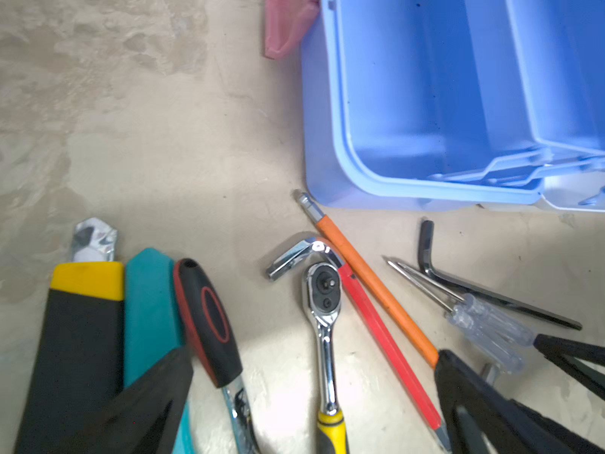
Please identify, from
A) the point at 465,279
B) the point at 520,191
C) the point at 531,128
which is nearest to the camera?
the point at 531,128

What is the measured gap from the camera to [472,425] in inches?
3.16

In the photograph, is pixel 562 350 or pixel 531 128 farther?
pixel 562 350

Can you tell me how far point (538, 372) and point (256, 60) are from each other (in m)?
0.351

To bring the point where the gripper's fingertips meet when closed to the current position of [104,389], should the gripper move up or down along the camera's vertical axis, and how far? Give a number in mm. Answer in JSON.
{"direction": "down", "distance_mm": 24}

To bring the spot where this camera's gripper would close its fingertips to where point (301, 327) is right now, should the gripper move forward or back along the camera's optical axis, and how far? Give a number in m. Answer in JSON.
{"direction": "forward", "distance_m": 0.075}

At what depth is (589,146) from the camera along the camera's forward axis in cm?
16.8

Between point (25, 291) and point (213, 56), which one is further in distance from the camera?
point (213, 56)

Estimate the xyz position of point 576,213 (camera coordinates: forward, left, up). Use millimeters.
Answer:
(283, -320, 14)

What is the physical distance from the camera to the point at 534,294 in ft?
0.795

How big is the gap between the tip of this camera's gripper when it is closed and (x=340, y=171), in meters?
0.080

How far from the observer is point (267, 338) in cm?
16.4

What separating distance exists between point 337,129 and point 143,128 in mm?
124

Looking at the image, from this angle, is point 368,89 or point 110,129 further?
point 368,89

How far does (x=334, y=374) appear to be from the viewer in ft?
0.535

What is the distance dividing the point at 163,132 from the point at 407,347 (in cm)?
22.2

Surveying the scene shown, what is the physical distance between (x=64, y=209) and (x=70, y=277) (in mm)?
38

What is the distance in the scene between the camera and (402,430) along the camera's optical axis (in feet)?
0.592

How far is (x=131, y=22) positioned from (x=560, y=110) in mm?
297

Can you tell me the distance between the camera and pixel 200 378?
0.494ft

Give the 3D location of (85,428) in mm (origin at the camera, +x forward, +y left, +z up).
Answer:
(65, 52, -46)

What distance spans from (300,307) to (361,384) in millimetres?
67

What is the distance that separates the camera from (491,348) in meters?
0.203

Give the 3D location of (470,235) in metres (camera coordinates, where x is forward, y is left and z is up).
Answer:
(0.228, -0.155, -0.007)

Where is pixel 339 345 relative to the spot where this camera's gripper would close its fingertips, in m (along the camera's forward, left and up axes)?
(0.081, -0.023, -0.028)

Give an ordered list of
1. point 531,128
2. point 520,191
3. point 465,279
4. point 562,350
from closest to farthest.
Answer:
1. point 531,128
2. point 520,191
3. point 562,350
4. point 465,279

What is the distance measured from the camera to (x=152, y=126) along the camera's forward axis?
0.163 metres
